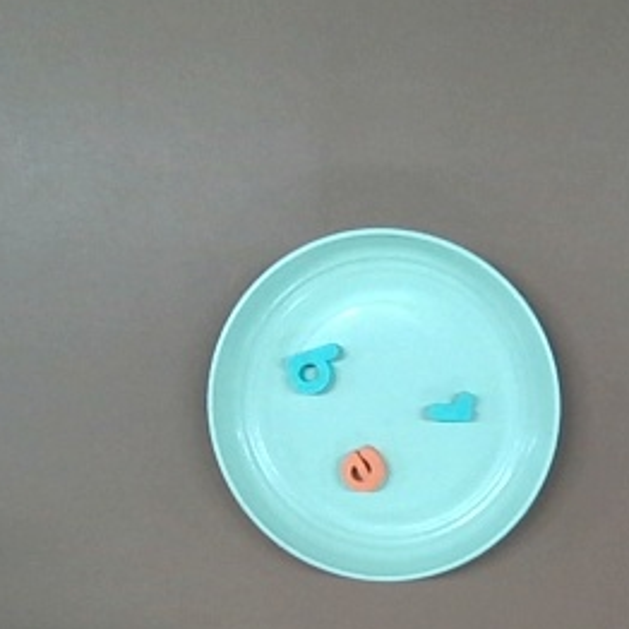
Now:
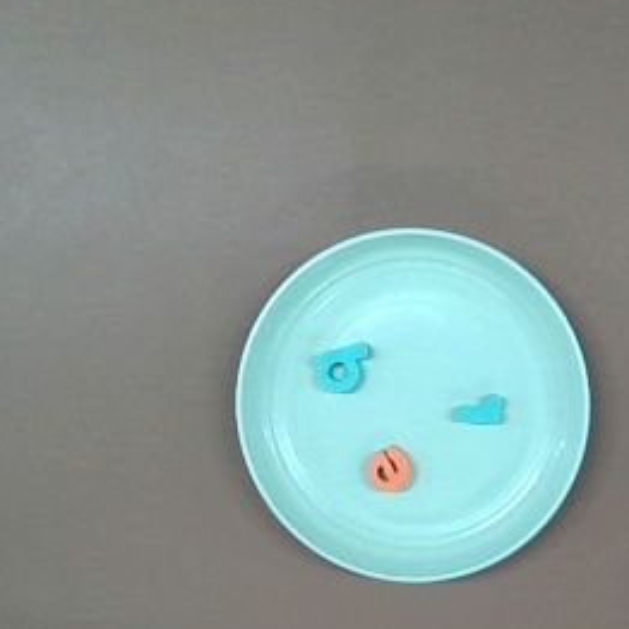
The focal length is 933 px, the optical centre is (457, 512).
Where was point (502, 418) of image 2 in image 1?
[474, 416]
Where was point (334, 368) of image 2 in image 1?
[305, 370]
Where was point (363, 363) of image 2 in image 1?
[334, 364]
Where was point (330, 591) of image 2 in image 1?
[308, 592]
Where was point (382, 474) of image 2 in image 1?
[356, 474]
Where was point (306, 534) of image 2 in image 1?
[281, 536]
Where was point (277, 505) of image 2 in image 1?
[252, 507]
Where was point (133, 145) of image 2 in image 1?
[99, 152]
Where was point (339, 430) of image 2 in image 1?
[312, 432]
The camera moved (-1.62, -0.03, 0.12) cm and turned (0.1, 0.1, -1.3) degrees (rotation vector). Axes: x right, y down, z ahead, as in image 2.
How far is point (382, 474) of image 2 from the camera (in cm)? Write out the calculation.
Same point in image 1: (356, 474)
Lens distortion: small
Without the rotation = (356, 474) rotated by (-0.1, -0.1, 1.3) degrees = (355, 473)
Parallax in x = 355 − 382 = -27 px
Pixels from centre = 355 − 457 = -102 px
Depth = (focal length × move right − pixels from centre × move ahead) / parallax = (933 × (-1.62) − (-102) × 0.12) / (-27) = (-1511.46 − (-12.24)) / (-27) = -1499.22 / (-27) = 55.5 cm
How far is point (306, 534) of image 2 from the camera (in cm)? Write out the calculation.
Same point in image 1: (281, 536)
Lens distortion: small
Without the rotation = (281, 536) rotated by (-0.1, -0.1, 1.3) degrees = (279, 534)
Parallax in x = 279 − 306 = -27 px
Pixels from centre = 279 − 457 = -178 px
Depth = (focal length × move right − pixels from centre × move ahead) / parallax = (933 × (-1.62) − (-178) × 0.12) / (-27) = (-1511.46 − (-21.36)) / (-27) = -1490.1 / (-27) = 55.2 cm
